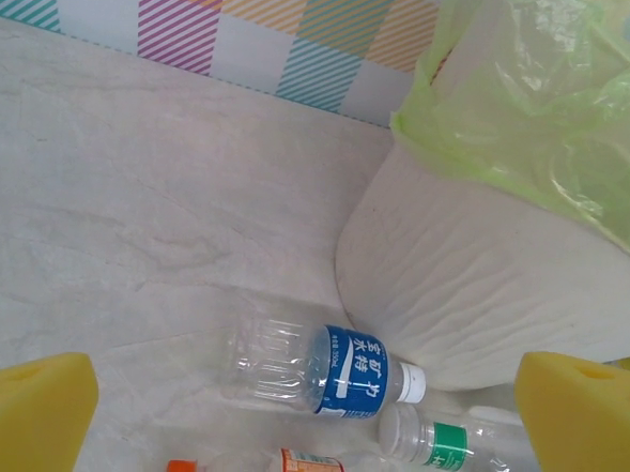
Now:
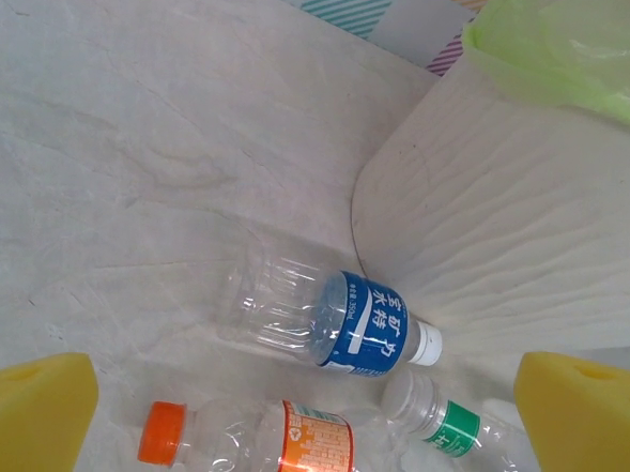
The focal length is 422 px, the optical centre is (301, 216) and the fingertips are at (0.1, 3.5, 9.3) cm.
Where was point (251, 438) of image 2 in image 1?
out of view
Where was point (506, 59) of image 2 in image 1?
[420, 143]
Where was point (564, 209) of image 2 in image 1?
[485, 256]
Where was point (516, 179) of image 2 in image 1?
[447, 235]
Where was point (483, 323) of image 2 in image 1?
[456, 358]
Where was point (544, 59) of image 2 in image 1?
[442, 144]
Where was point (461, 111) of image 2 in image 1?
[402, 181]
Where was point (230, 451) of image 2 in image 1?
out of view
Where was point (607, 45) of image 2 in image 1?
[479, 133]
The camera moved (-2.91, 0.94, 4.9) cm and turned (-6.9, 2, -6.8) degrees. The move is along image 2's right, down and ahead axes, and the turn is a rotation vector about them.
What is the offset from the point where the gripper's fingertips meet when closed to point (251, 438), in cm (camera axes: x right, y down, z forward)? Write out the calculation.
In image 1: out of view, so can't triangulate
Depth ≈ 22.8 cm
Right of the camera = (x − centre x) × depth ÷ focal length = (251 − 301) × 22.8 ÷ 422 = -2.7 cm
Down from the camera = (y − centre y) × depth ÷ focal length = (438 − 216) × 22.8 ÷ 422 = 12.0 cm
From the fingertips = (right, down, depth) − fingertips = (-2.7, 12.0, 22.8) − (0.1, 3.5, 9.3) = (-2.8, 8.5, 13.5) cm
Between the fingers? no
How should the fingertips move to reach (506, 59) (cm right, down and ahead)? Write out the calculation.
In image 1: (420, 143)
Lens distortion: small
With the camera's turn undone = (420, 143) rotated by (6.9, -2, 6.8) degrees = (418, 105)
Parallax in x = 418 − 506 = -88 px
Pixels from centre = 418 − 301 = 117 px
Depth = (focal length × move right − pixels from centre × move ahead) ÷ parallax = (422 × (-2.91) − 117 × 4.9) ÷ (-88) = (-1228.02 − 573.3) ÷ (-88) = -1801.32 ÷ (-88) = 20.5 cm
Right of the camera ≈ 10.1 cm
Down from the camera ≈ -7.7 cm
From the fingertips = (right, down, depth) − fingertips = (10.1, -7.7, 20.5) − (0.1, 3.5, 9.3) = (10.0, -11.2, 11.2) cm
Between the fingers? no
